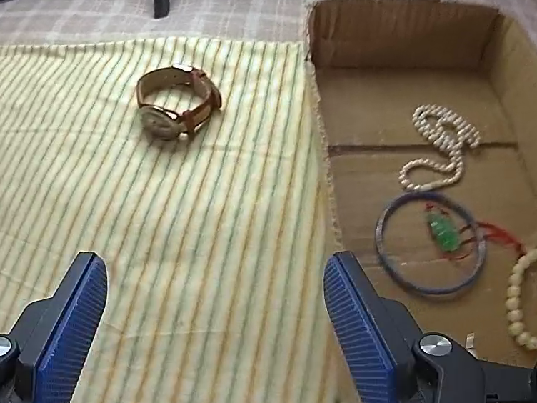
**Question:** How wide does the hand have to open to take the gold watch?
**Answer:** about 5.9 centimetres

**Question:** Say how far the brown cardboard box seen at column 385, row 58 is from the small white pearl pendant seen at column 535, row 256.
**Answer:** about 18.4 centimetres

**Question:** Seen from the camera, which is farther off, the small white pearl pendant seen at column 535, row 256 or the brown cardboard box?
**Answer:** the brown cardboard box

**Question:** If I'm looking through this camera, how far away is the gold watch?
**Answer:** about 30.2 centimetres

